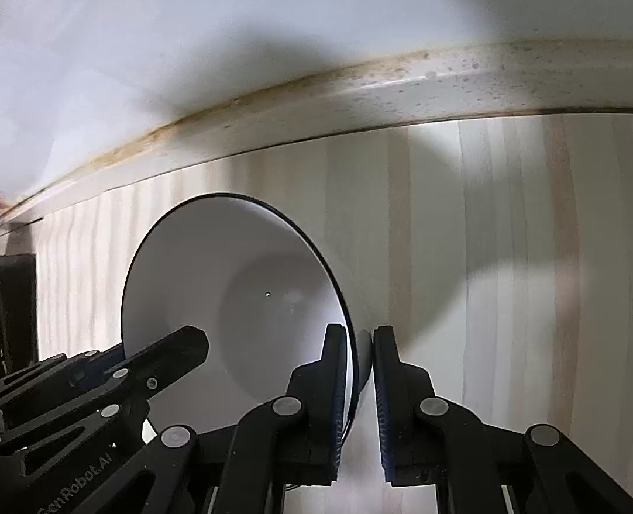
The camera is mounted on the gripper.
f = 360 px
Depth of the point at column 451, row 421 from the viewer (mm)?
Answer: 69 millimeters.
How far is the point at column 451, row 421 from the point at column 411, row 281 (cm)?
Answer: Best guess: 11.2 centimeters.
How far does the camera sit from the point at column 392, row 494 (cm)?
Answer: It's about 17.2 centimeters away.
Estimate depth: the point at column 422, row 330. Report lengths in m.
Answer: I'd estimate 0.172 meters.
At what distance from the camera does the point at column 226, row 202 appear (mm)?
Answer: It's about 133 millimeters away.
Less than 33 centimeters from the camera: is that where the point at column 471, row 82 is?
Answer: Yes
